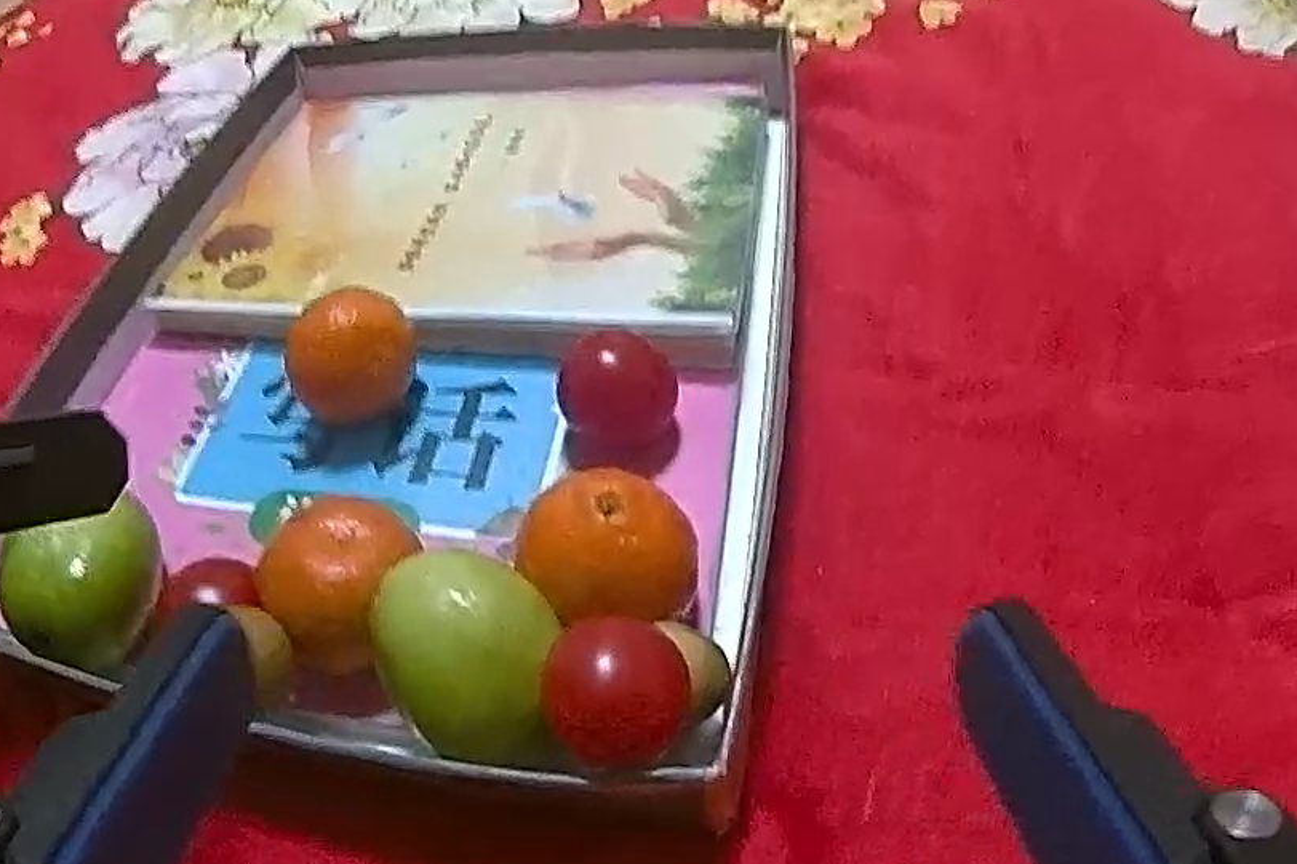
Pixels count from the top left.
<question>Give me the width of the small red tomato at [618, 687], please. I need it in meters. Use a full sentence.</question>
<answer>To fit around the small red tomato at [618, 687], the fingers should spread 0.028 metres.</answer>
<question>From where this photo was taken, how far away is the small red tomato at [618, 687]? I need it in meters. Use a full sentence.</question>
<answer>From the look of it, the small red tomato at [618, 687] is 0.171 metres from the camera.</answer>
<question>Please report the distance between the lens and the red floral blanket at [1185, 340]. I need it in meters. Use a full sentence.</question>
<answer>In camera coordinates, the red floral blanket at [1185, 340] has a depth of 0.259 metres.</answer>
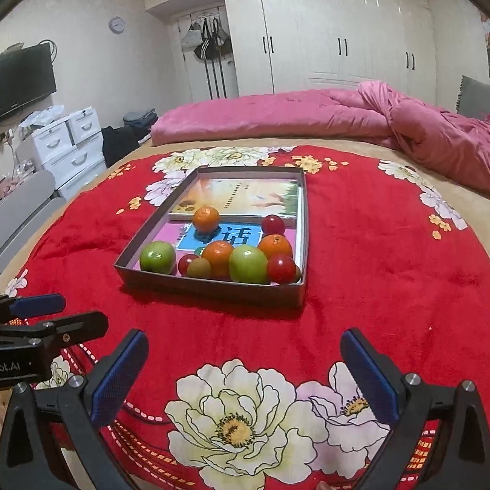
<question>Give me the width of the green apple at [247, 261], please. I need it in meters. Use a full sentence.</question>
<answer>To fit around the green apple at [247, 261], the fingers should spread 0.038 metres.</answer>
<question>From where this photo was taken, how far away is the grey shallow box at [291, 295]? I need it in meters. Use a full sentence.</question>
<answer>From the look of it, the grey shallow box at [291, 295] is 0.218 metres from the camera.</answer>
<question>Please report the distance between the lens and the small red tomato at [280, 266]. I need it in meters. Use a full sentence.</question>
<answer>In camera coordinates, the small red tomato at [280, 266] has a depth of 0.213 metres.</answer>
